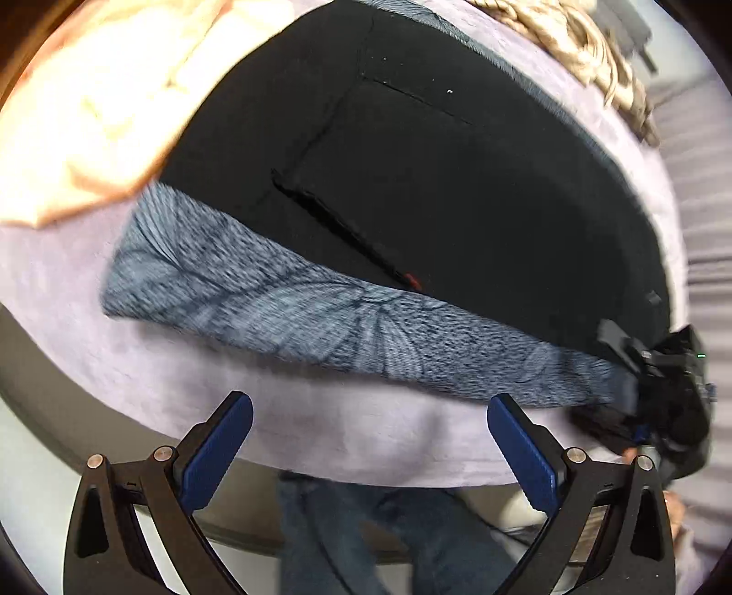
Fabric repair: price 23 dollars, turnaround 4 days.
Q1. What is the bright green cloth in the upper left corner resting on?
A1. The cloth in the upper left corner is peach-orange rather than green, and it rests on a pale lilac surface.

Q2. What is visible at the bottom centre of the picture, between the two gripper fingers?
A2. It is a person's legs in dark blue trousers.

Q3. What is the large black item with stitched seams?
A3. A garment

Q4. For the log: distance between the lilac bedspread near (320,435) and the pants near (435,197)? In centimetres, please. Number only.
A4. 13.1

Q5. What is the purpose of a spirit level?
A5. A spirit level is used to check whether a surface is horizontal or vertical.

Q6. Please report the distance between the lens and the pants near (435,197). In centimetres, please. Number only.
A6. 13.2

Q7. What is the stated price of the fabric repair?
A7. The stated price of the fabric repair is 23 dollars.

